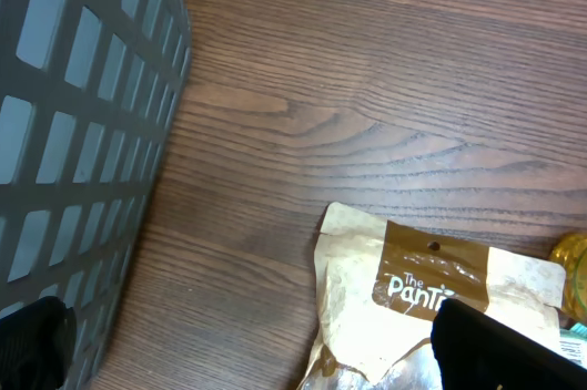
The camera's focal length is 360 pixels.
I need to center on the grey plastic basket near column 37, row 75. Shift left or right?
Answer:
left
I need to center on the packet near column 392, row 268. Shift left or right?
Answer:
right
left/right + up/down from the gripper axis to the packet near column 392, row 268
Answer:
right 10 centimetres, down 8 centimetres
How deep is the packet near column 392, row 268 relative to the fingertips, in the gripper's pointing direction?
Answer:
about 12 centimetres
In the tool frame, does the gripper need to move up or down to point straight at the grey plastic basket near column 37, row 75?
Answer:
up
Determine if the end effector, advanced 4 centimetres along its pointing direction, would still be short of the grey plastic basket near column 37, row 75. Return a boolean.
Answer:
true
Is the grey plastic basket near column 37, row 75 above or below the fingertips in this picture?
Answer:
above
